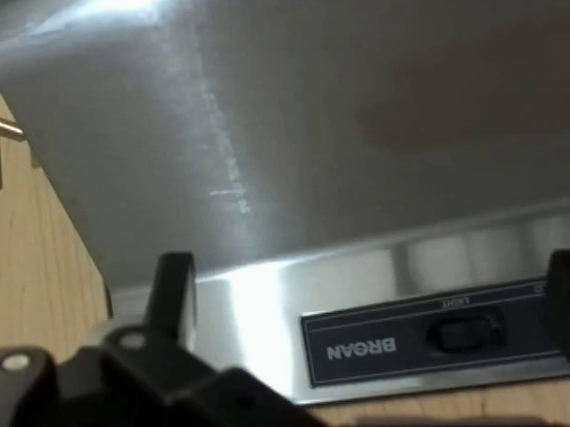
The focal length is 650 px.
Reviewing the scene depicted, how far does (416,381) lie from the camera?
270 millimetres

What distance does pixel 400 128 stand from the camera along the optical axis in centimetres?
22.0

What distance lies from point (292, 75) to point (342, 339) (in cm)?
13.0

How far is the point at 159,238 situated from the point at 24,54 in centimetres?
10.8

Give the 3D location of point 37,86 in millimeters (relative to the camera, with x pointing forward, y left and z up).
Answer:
(195, 75, 38)

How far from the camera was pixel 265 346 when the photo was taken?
0.292 m

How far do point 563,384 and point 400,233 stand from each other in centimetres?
8.3

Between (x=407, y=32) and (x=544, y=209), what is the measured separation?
0.112 metres

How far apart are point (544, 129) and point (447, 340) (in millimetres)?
92

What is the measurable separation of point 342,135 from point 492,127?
0.163 ft

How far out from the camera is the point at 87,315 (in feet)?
1.077

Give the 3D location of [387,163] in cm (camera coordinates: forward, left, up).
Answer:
(23.7, -3.7, 1.8)

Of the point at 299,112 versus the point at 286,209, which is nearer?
the point at 299,112

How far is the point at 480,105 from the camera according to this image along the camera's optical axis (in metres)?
0.213

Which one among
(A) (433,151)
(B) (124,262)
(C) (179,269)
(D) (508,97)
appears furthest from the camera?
(B) (124,262)

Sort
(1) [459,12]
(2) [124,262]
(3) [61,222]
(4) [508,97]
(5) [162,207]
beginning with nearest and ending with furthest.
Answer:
(1) [459,12] < (4) [508,97] < (5) [162,207] < (2) [124,262] < (3) [61,222]

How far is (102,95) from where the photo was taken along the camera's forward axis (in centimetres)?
19.9

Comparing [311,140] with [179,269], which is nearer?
[179,269]

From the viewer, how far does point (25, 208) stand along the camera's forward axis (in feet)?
1.157

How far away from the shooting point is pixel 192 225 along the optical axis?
268mm

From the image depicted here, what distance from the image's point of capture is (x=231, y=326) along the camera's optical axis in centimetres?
29.9

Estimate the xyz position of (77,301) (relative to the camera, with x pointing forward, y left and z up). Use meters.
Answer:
(0.332, 0.107, -0.045)

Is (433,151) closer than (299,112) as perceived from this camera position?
No
